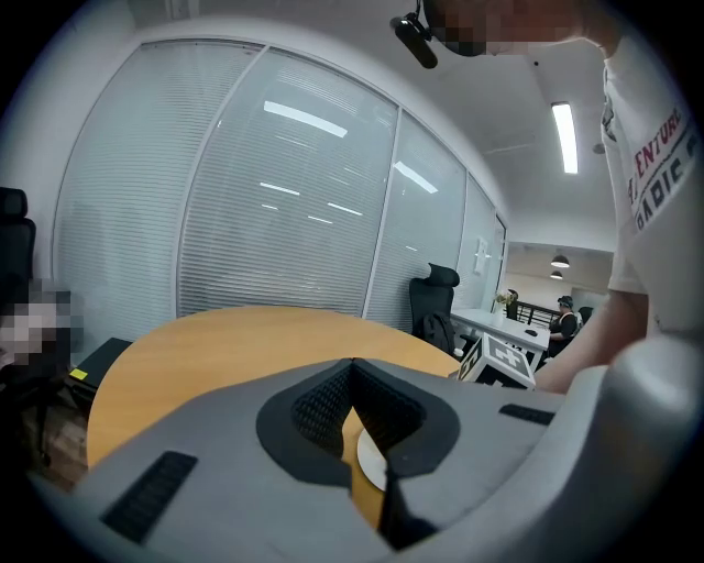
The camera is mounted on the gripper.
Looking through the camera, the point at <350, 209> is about 94 centimeters away.
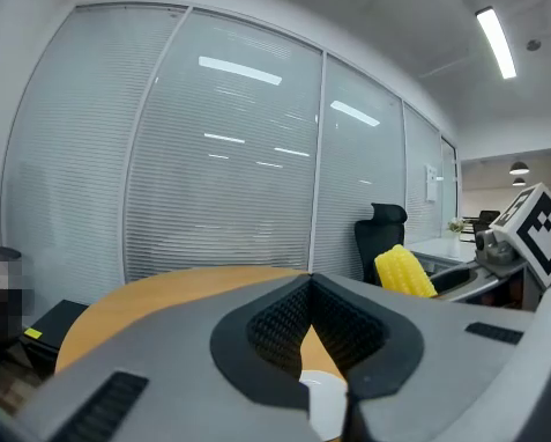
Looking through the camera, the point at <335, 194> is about 114 centimeters away.
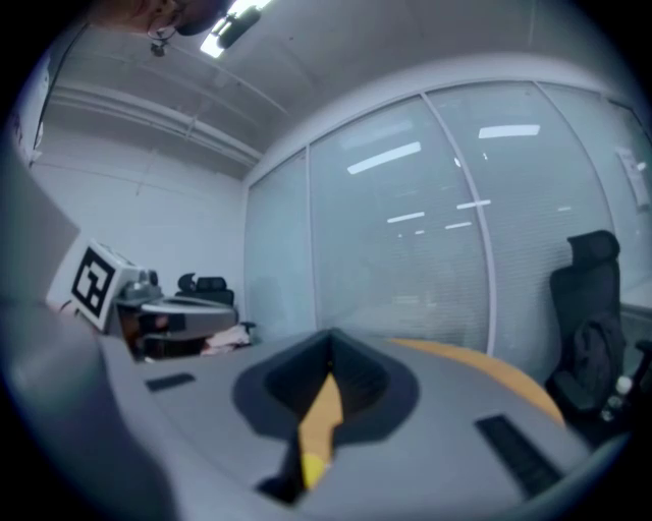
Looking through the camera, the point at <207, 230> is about 158 centimeters away.
